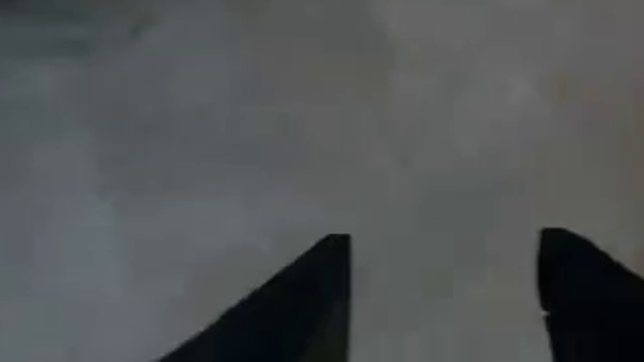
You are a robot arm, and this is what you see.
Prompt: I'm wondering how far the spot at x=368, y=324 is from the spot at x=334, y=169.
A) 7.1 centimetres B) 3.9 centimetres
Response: B)

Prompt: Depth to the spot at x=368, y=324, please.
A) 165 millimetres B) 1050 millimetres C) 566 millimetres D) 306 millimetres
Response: A)

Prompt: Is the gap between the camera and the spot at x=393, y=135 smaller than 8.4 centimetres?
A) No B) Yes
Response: A)

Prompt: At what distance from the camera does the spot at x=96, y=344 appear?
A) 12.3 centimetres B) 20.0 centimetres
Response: B)

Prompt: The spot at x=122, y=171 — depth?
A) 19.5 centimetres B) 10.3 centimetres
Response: A)

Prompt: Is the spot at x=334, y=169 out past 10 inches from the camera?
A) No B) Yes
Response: A)

